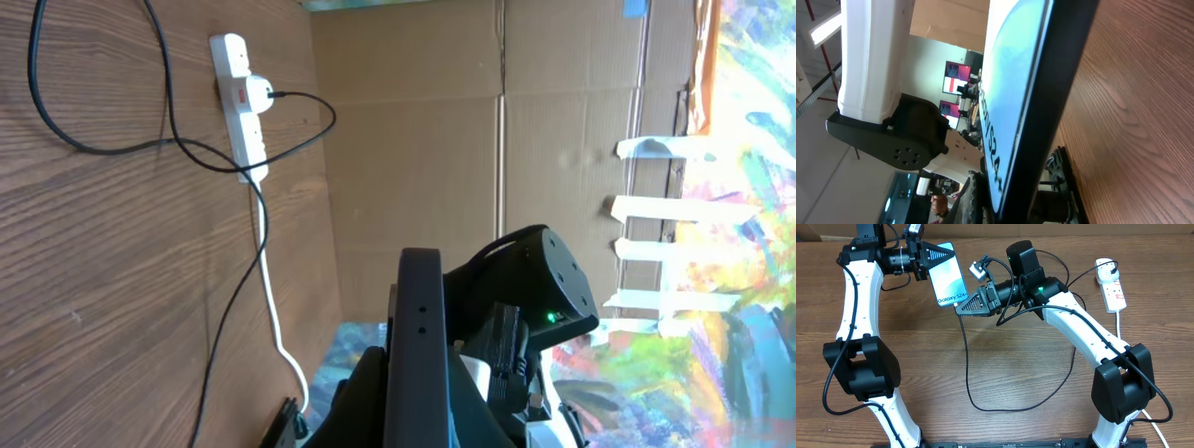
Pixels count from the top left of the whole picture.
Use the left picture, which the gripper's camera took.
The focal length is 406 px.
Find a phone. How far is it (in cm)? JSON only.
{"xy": [417, 325], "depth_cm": 8.5}
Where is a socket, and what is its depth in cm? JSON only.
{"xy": [239, 118], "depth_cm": 56.9}
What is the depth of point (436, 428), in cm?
6.6
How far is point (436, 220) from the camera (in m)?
1.017
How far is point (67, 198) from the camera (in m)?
0.332
